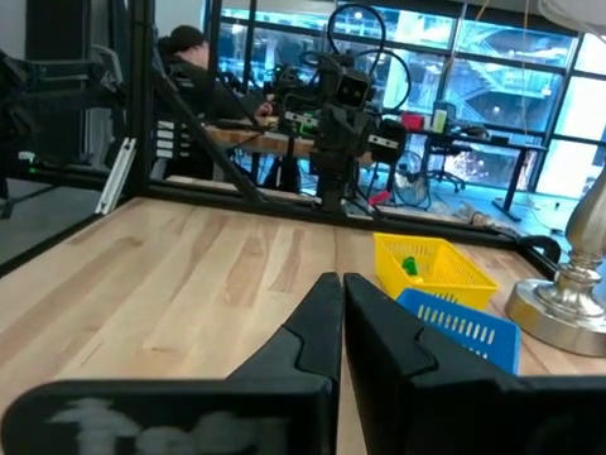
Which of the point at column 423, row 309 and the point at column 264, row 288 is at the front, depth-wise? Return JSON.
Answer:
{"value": "point at column 423, row 309"}
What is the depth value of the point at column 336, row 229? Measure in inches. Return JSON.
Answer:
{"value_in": 29.7}
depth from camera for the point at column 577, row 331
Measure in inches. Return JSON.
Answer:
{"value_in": 17.7}
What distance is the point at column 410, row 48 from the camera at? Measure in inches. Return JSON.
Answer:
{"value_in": 170.9}
